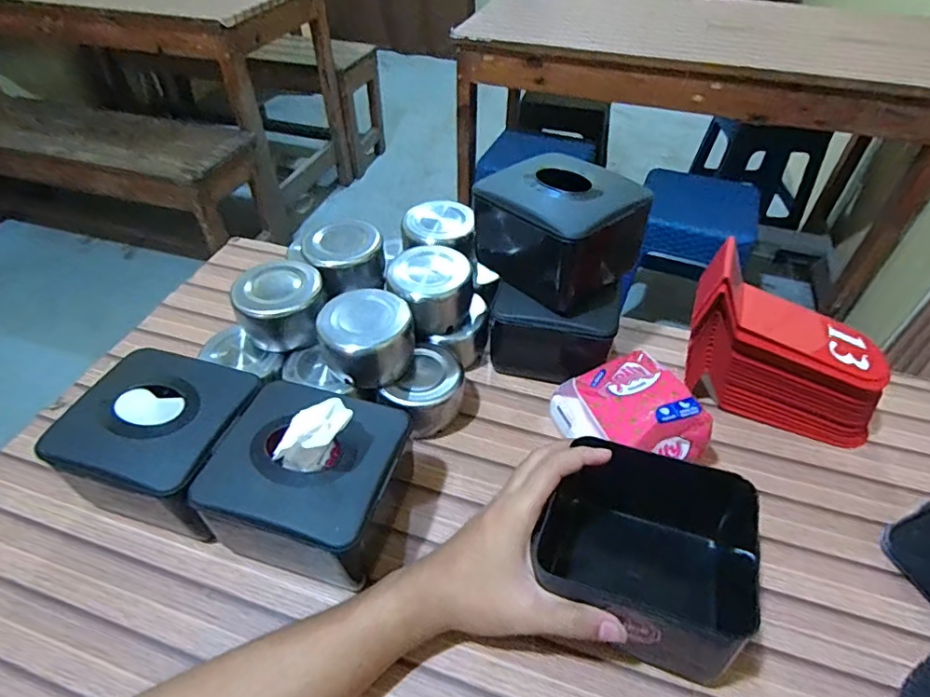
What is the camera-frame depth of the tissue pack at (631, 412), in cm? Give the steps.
Edges: (552, 393), (712, 425)
Actual span parallel to the image plane ≈ 14.2 cm
Apparent span = sqrt((712 - 552)^2 + (425 - 393)^2) = 163 px
Focal length ≈ 530 px
Distance = focal length * actual span / apparent span = 530 * 14.2 / 163 = 46.2 cm
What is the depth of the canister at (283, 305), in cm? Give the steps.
Edges: (230, 300), (325, 300)
Actual span parallel to the image plane ≈ 8.8 cm
Apparent span = 325 - 230 = 95 px
Distance = focal length * actual span / apparent span = 530 * 8.8 / 95 = 49.1 cm
